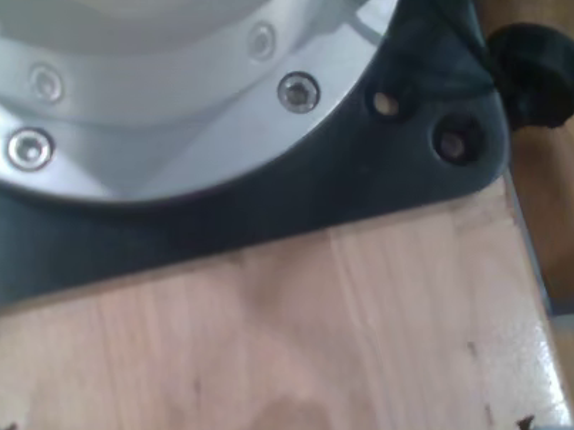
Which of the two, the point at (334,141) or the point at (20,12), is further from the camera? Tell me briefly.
The point at (334,141).
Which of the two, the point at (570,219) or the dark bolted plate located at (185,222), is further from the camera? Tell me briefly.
The point at (570,219).
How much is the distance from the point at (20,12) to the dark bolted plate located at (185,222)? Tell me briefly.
71 mm or so.
